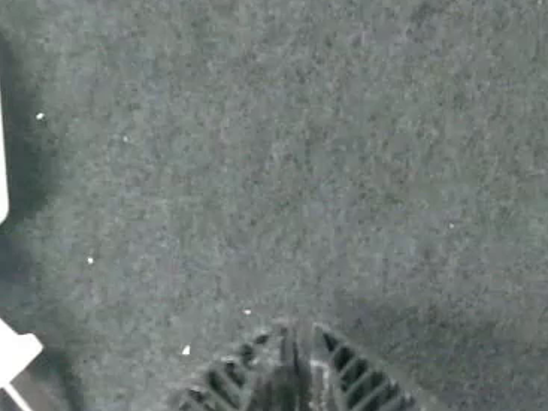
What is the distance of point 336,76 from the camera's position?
139 mm

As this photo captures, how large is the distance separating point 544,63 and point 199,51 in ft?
0.229

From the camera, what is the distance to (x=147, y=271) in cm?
14.0

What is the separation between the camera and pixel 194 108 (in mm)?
143

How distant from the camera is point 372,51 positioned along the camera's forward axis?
0.454ft

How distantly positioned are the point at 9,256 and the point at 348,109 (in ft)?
0.248

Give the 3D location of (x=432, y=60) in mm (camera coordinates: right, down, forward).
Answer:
(32, -29, 136)

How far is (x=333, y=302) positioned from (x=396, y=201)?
2.4 centimetres

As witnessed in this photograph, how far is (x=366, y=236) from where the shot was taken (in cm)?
13.4

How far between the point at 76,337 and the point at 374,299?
0.199 ft

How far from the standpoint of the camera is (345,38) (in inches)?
5.50

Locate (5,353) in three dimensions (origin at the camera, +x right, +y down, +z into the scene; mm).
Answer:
(-51, 28, 133)

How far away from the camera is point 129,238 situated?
14.2 cm

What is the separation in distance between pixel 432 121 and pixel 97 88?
6.9 centimetres

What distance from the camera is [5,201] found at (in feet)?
0.448

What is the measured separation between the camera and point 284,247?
0.447 ft

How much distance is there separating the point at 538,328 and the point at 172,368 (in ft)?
0.238

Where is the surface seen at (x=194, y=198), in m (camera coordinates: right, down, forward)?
(-0.016, -0.001, 0.141)
